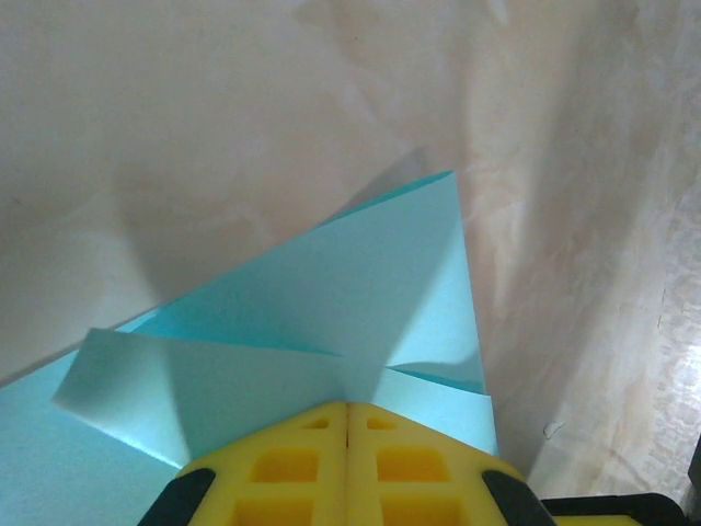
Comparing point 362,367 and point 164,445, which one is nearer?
point 164,445

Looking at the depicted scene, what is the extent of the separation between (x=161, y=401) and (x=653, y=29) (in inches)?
8.32

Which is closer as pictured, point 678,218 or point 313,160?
point 313,160

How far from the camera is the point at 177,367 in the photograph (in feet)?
0.229

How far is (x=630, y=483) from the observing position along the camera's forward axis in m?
0.241

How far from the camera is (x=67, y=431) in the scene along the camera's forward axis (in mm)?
61

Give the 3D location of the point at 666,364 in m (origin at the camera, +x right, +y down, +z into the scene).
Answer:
(0.189, 0.057, 0.249)

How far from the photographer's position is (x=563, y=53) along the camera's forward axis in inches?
5.06

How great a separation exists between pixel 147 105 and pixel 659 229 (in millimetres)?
232

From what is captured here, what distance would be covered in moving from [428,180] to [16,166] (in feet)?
0.254

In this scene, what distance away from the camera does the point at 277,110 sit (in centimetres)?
7.5

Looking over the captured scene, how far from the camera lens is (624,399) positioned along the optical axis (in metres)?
0.212

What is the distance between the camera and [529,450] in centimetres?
15.5

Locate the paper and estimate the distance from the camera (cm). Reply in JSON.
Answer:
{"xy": [362, 285], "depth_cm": 9.1}

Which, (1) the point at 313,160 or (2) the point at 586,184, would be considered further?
(2) the point at 586,184

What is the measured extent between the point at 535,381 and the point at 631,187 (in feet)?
0.307

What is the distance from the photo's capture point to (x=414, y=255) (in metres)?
0.100

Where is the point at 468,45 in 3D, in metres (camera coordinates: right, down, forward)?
(0.030, -0.053, 0.102)
